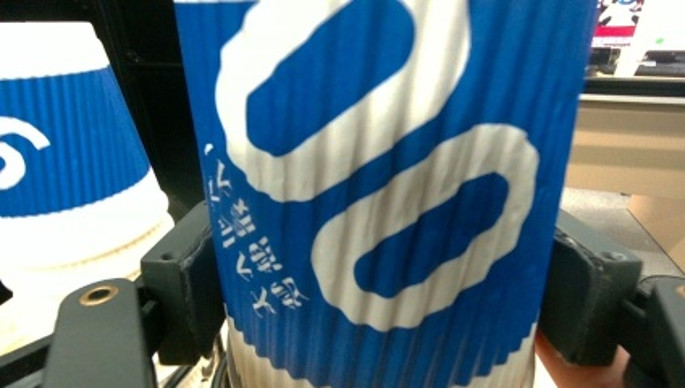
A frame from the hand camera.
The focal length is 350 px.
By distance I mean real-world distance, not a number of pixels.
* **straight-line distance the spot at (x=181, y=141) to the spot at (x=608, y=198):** 2.2m
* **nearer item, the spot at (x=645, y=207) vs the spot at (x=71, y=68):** The spot at (x=71, y=68)
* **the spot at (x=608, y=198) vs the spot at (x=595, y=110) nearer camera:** The spot at (x=595, y=110)
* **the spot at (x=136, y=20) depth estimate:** 1.2m
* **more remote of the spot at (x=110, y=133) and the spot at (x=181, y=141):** The spot at (x=181, y=141)
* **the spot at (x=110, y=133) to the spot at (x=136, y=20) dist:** 1.3m
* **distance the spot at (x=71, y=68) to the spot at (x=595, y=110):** 1.5m
